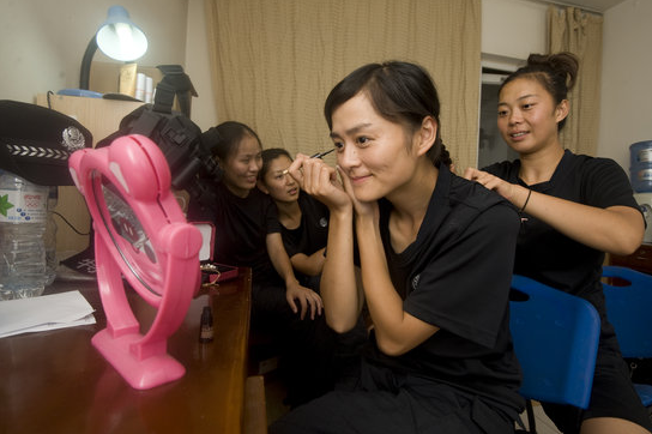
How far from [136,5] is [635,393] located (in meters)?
2.56

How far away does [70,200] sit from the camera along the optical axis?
50.9 inches

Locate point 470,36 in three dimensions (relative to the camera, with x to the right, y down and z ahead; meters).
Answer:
(1.23, -1.54, 3.04)

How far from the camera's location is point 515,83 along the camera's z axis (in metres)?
1.38

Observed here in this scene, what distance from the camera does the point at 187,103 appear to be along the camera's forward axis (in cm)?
168

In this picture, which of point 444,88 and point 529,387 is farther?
point 444,88

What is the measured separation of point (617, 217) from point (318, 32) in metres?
2.36

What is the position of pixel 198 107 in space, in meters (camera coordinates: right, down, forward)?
(-0.95, -0.82, 2.66)

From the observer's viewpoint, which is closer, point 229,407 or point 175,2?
point 229,407

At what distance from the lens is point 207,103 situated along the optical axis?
2.67 metres

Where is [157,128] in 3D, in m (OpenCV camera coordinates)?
(-0.38, -0.20, 0.81)

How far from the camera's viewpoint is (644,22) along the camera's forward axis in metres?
3.10

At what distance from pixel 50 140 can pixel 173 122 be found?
34cm

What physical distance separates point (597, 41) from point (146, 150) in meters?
4.33

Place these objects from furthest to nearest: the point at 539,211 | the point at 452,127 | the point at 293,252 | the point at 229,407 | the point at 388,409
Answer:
1. the point at 452,127
2. the point at 293,252
3. the point at 539,211
4. the point at 388,409
5. the point at 229,407

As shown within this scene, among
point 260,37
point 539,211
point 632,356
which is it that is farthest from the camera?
point 260,37

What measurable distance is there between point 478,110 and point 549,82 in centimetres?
192

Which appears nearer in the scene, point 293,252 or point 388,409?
point 388,409

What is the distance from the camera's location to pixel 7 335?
0.60m

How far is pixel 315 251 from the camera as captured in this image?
206 cm

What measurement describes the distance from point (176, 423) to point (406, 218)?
29.9 inches

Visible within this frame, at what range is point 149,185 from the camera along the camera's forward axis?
0.43 m

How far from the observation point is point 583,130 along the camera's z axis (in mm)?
3357
